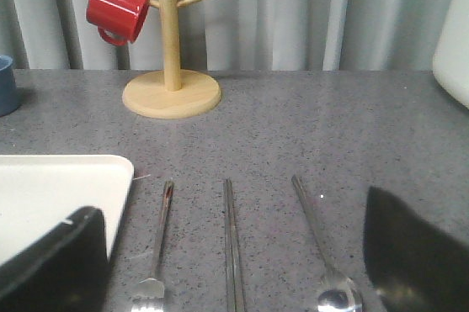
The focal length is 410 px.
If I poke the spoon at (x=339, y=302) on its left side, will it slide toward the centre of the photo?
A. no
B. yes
A
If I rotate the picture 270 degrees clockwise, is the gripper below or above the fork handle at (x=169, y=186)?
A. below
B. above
B
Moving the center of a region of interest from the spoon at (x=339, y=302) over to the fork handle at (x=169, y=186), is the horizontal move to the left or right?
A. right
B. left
B
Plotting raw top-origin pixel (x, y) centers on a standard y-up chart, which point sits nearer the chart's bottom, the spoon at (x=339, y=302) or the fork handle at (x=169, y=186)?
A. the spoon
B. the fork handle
B
